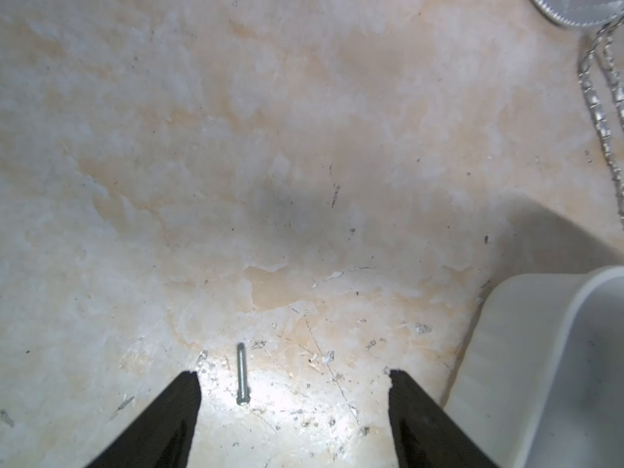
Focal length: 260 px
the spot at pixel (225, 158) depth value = 17.5 cm.
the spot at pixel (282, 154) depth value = 18.4 cm.
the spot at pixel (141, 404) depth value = 16.0 cm.
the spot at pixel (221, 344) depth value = 17.1 cm.
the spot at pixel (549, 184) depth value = 23.0 cm.
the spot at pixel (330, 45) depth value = 19.4 cm.
